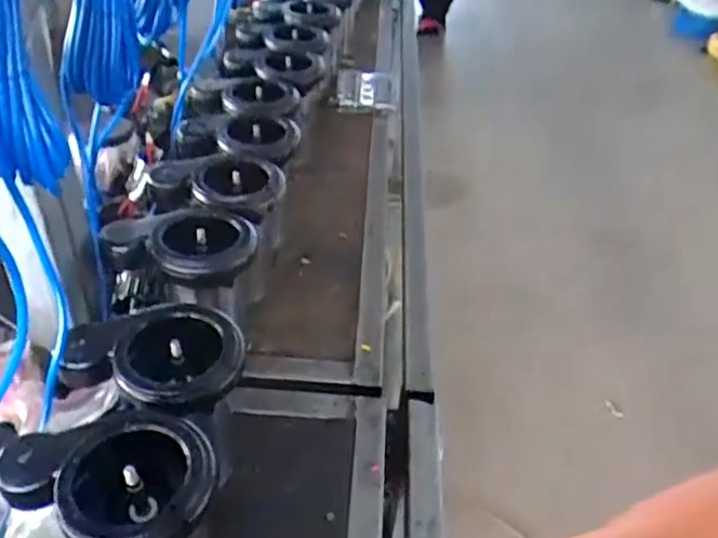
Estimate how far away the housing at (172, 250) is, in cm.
75.5
